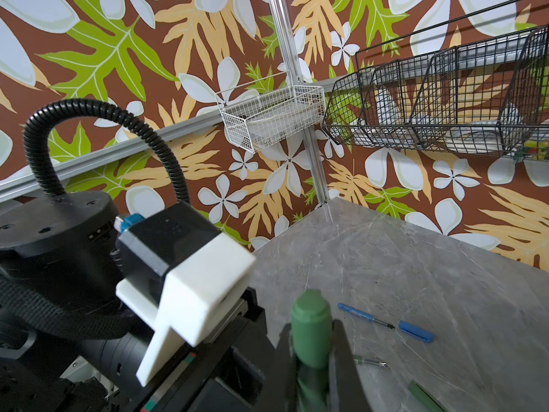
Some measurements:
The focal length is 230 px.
How far apart are the jaw tips and the blue pen at pixel (343, 306)?
Answer:
446mm
